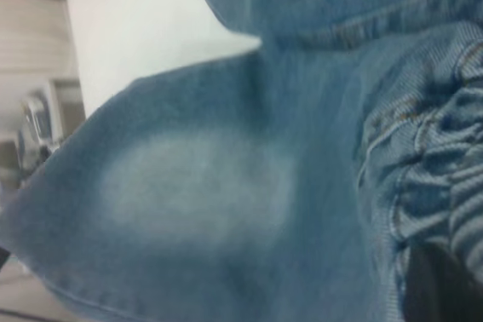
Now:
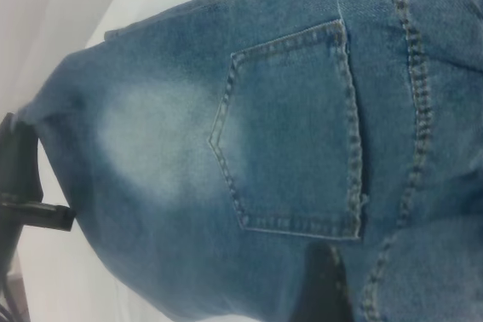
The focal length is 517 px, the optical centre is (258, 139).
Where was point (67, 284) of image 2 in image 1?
[121, 50]
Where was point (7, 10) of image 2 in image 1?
out of view
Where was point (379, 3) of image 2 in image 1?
out of view
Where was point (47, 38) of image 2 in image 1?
out of view
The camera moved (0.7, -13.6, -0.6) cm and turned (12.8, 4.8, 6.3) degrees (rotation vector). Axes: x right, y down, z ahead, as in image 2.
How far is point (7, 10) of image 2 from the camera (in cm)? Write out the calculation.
Same point in image 1: out of view, so can't triangulate
Depth ≈ 61.3 cm
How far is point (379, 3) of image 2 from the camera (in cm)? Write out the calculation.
Same point in image 1: out of view, so can't triangulate
Depth ≈ 24.3 cm
